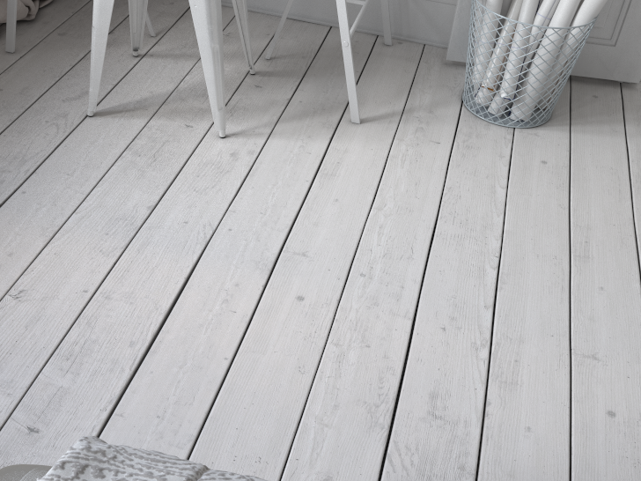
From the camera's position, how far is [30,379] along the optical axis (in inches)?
60.0

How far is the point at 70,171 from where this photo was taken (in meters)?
2.06

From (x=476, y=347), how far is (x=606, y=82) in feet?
4.74

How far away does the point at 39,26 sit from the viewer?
2671 mm

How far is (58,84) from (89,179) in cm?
52

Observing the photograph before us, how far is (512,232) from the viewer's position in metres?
2.02

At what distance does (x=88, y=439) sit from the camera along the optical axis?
2.61ft

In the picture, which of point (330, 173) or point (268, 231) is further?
point (330, 173)

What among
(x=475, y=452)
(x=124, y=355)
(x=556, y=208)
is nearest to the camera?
(x=475, y=452)

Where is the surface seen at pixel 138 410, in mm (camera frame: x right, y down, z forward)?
(-348, 325, 1492)

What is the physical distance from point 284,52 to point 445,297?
4.06 ft

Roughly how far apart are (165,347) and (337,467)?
45cm

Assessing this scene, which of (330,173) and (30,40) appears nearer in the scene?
(330,173)

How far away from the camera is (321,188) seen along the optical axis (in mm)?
2095

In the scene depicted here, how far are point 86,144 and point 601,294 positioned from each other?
141 centimetres

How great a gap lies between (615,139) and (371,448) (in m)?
1.45

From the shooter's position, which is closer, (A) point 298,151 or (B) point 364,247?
(B) point 364,247

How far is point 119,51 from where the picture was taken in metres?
2.59

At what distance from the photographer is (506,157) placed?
7.53 feet

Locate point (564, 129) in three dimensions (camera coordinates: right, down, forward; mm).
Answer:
(766, -349, 2447)

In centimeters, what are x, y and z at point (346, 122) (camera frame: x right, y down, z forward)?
(8, -36, 237)

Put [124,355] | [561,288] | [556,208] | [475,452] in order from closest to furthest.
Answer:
[475,452], [124,355], [561,288], [556,208]

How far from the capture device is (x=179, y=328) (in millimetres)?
1665
